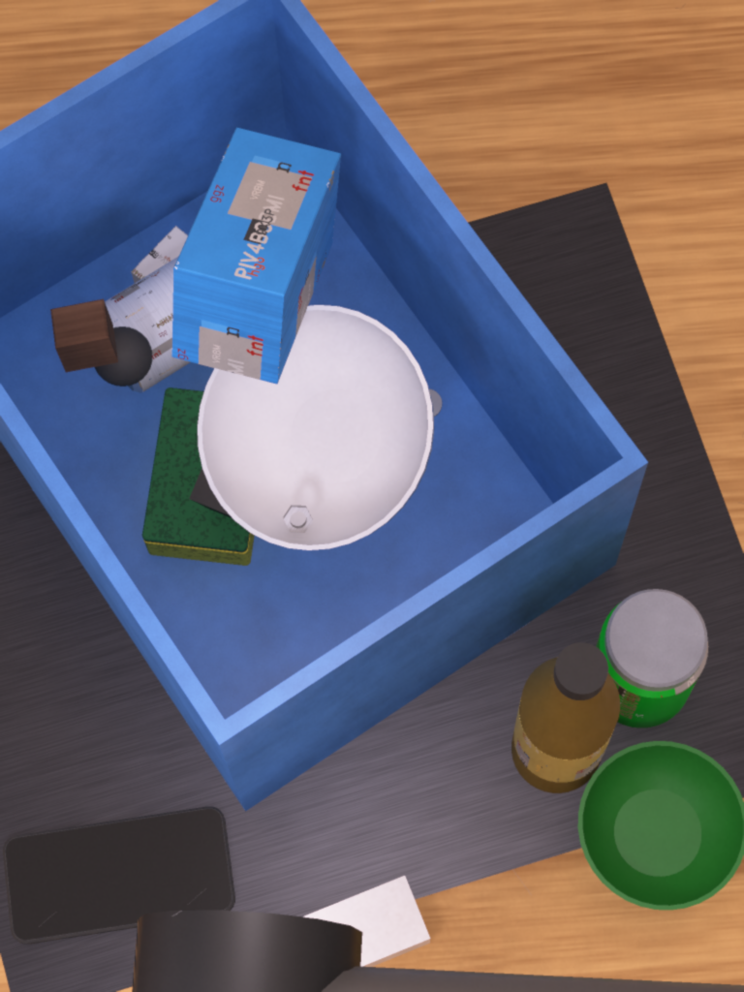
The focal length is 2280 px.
Length of the straight line joining the nut seen at (301, 527) and the spot at pixel (259, 564)?
0.13 m.
how far the jar seen at (653, 655) from the spot at pixel (629, 379)
0.25 m.
depth of the nut seen at (301, 527)
1.43 m.
distance from camera to the spot at pixel (138, 240)?
1.63 m.
How much distance lies between the bowl seen at (662, 825) and the spot at pixel (526, 391), point to point?
0.30 m.
